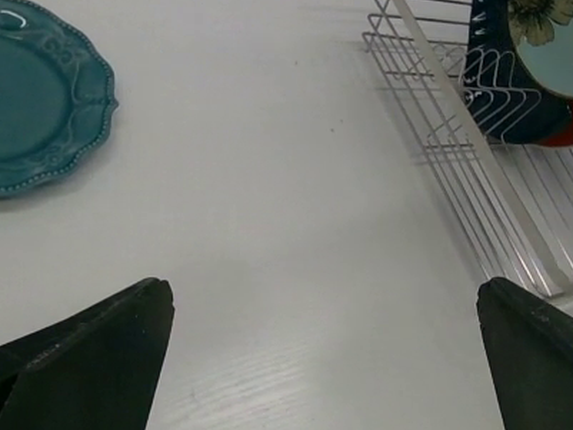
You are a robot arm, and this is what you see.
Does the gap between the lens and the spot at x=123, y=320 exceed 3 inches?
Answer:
Yes
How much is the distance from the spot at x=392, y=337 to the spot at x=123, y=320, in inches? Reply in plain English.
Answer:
From the spot at x=392, y=337 to the spot at x=123, y=320 it is 15.1 inches.
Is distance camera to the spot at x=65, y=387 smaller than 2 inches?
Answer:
No
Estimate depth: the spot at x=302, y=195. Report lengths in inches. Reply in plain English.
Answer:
The spot at x=302, y=195 lies at roughly 20.6 inches from the camera.
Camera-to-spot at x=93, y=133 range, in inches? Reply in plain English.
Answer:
The z-distance from the camera to the spot at x=93, y=133 is 17.8 inches.
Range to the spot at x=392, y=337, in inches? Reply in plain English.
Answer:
The spot at x=392, y=337 has a depth from the camera of 18.7 inches.
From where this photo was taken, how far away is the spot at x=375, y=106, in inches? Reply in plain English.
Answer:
Relative to the camera, the spot at x=375, y=106 sits at a depth of 24.7 inches.
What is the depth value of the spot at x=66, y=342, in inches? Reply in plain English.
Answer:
Relative to the camera, the spot at x=66, y=342 sits at a depth of 3.9 inches.
